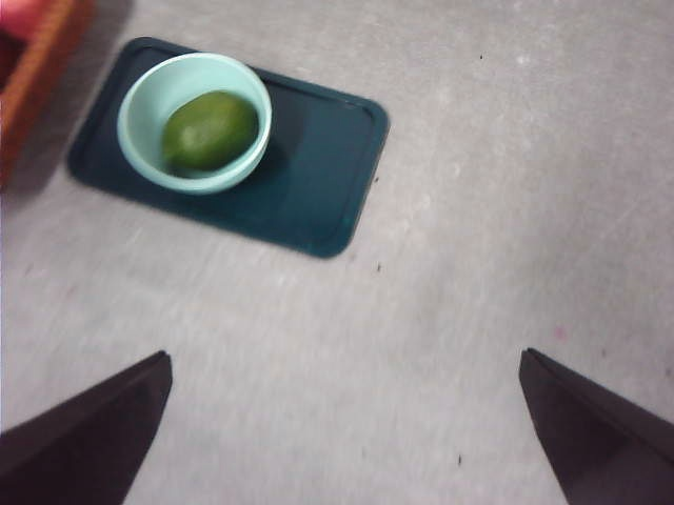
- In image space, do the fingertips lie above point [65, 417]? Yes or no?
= yes
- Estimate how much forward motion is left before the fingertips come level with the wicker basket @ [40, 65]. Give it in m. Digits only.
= 0.326
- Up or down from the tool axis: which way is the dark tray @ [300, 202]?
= down
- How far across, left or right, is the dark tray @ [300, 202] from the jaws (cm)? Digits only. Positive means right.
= -4.0
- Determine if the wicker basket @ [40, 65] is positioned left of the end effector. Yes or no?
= yes
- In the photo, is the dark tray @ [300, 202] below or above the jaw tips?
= above
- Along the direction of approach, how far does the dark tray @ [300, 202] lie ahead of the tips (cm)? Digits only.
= 30.8
